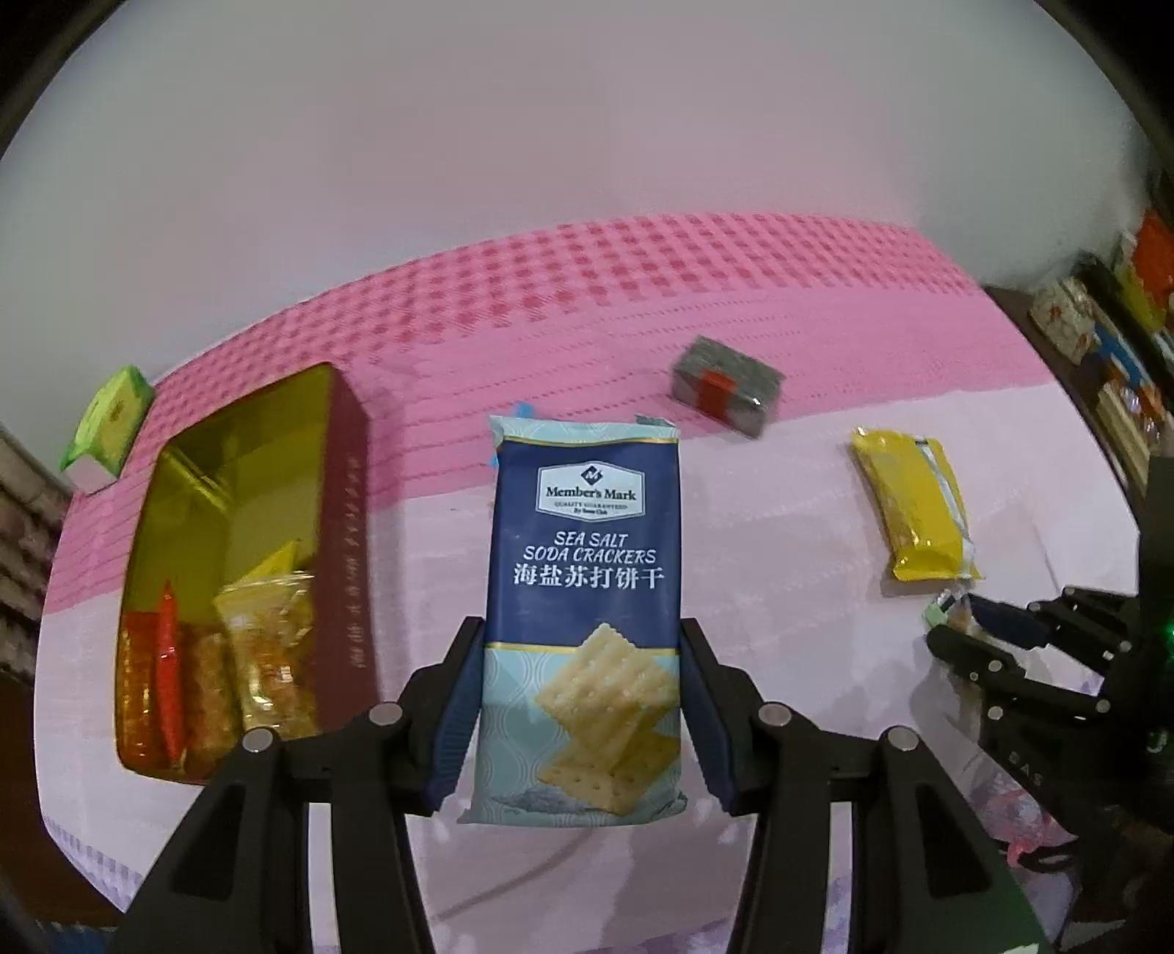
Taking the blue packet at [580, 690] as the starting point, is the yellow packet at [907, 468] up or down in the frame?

up

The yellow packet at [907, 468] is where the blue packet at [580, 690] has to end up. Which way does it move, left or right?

right

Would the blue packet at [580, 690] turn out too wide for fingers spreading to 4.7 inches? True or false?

false

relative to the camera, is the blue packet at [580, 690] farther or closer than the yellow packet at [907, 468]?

closer

